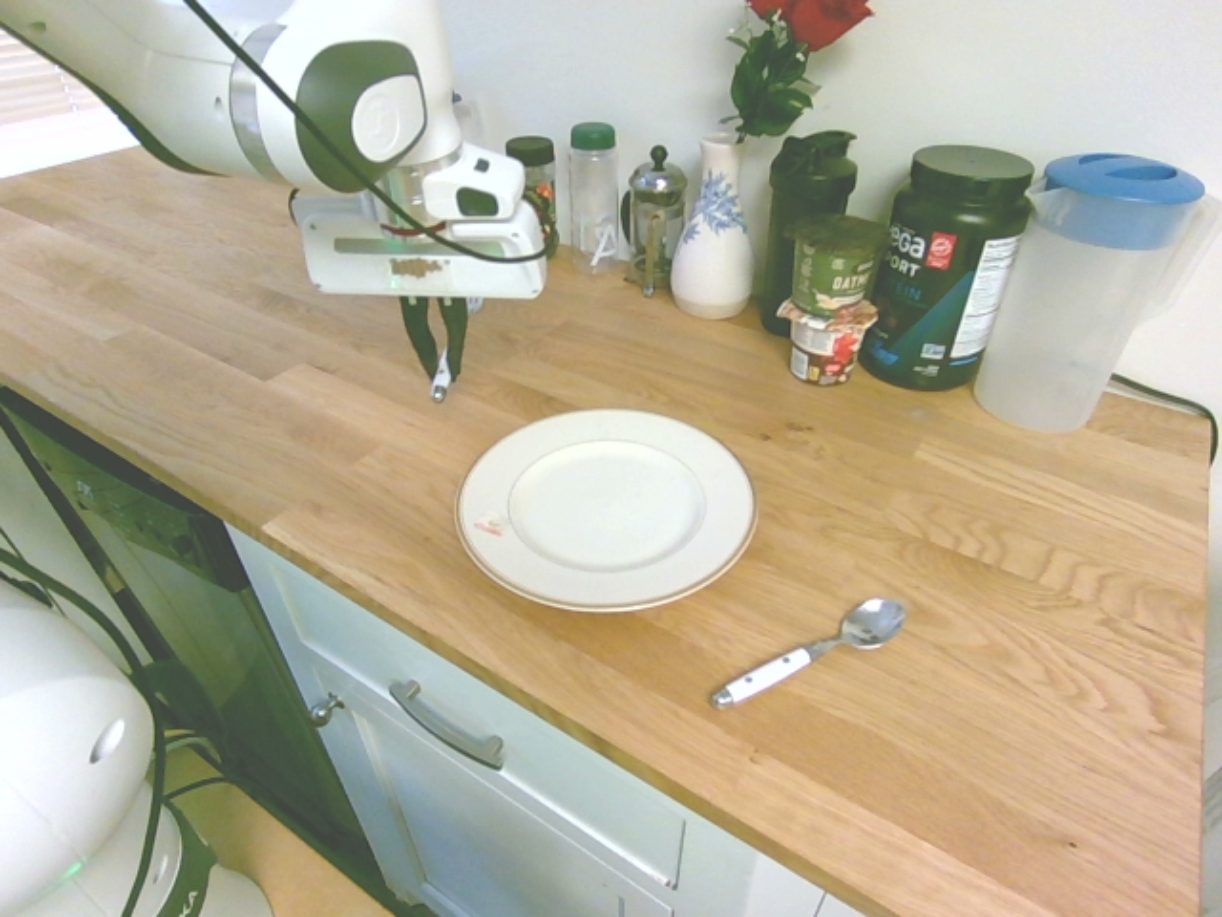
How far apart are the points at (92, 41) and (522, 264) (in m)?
0.301
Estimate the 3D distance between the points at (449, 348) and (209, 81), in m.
0.287
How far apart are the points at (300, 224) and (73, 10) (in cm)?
23.3
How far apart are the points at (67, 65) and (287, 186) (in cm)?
12.4
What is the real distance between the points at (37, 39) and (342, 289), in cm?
27.1
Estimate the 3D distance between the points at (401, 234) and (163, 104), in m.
0.177
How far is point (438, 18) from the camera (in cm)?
51.4
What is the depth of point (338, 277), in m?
0.640
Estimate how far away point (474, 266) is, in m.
0.623
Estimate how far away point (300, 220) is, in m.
0.622
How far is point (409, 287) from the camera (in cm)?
64.1
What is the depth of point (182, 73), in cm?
45.2
